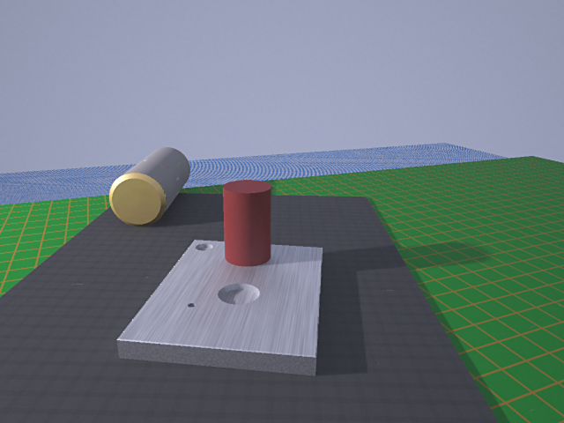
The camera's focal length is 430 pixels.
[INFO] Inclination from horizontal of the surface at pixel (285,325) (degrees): 0 degrees
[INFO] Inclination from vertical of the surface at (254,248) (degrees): 0 degrees
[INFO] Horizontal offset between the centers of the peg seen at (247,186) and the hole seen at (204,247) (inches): 1.6 inches
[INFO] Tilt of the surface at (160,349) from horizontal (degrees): 90 degrees
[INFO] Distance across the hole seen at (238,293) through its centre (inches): 1.0 inches
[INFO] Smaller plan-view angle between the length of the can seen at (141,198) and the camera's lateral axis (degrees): 89 degrees
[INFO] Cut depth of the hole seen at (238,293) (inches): 0.2 inches
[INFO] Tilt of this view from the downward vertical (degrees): 71 degrees
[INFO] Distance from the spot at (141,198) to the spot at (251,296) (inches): 6.9 inches
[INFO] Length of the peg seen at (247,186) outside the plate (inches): 2.2 inches
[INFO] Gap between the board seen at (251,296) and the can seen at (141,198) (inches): 2.7 inches
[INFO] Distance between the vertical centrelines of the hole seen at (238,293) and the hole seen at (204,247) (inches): 3.1 inches
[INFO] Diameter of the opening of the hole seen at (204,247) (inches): 0.5 inches
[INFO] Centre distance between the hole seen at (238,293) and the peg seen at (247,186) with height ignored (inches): 2.2 inches
